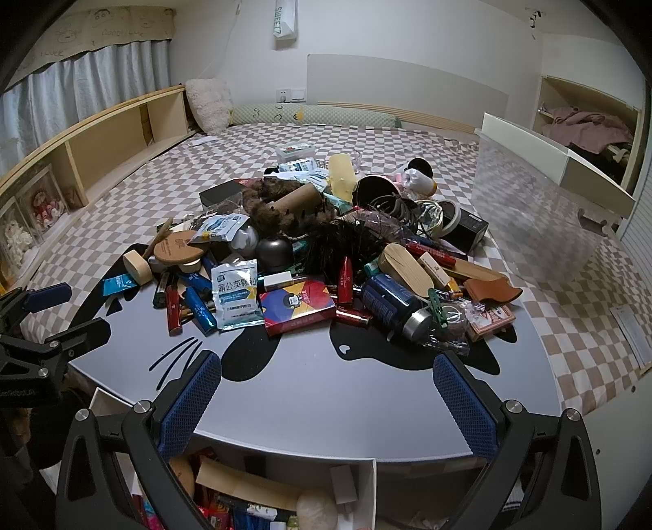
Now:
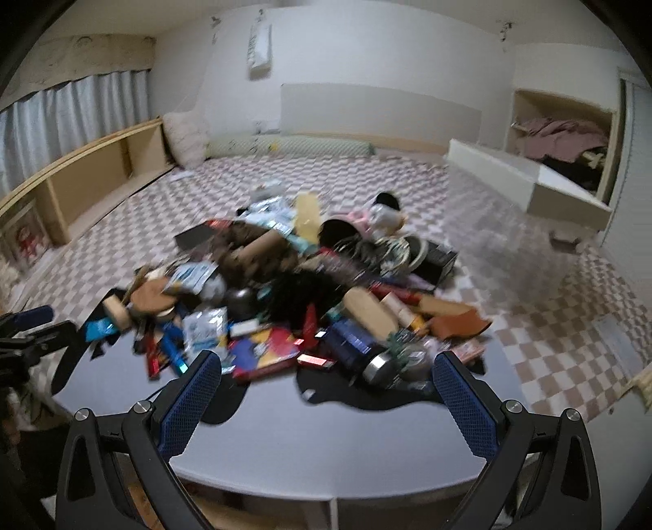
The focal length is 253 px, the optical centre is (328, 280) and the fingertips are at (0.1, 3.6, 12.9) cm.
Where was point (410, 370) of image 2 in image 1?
[448, 328]
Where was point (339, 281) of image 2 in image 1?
[379, 234]
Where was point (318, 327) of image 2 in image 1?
[354, 282]
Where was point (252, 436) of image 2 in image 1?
[283, 393]
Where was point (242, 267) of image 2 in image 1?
[277, 217]
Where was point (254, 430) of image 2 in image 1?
[285, 387]
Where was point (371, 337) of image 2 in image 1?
[410, 293]
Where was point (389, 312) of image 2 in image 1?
[427, 270]
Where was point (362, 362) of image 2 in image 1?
[401, 317]
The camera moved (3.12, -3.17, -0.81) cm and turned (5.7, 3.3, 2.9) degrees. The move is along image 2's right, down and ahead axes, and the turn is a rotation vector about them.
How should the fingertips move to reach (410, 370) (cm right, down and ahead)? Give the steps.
Same point in image 1: (448, 328)
Lens distortion: too large to triangulate
Estimated depth ≈ 28.2 cm
Right of the camera ≈ 10.0 cm
Down from the camera ≈ 10.9 cm
From the fingertips = (right, down, depth) - fingertips = (10.0, 10.9, 28.2) - (0.1, 3.6, 12.9) = (9.9, 7.3, 15.3) cm
Is that point where the fingertips would close? no
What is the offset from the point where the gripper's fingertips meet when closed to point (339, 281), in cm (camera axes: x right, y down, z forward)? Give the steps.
Same point in image 1: (379, 234)
Lens distortion: small
Without the rotation = (379, 234) rotated by (-5.7, -3.3, -2.9) degrees = (362, 258)
Shift in x = 362 - 339 = 23 px
Pixels from centre = 362 - 328 = 34 px
Depth = (focal length × move right - pixels from centre × move ahead) / shift = (253 × 3.12 - 34 × (-0.81)) / 23 = (789.36 - (-27.54)) / 23 = 816.9 / 23 = 35.5 cm
Right of the camera = (x - centre x) × depth / focal length = (339 - 328) × 35.5 / 253 = 1.5 cm
Down from the camera = (y - centre y) × depth / focal length = (281 - 280) × 35.5 / 253 = 0.1 cm
From the fingertips = (right, down, depth) - fingertips = (1.5, 0.1, 35.5) - (0.1, 3.6, 12.9) = (1.4, -3.5, 22.6) cm
Is that point where the fingertips would close? no
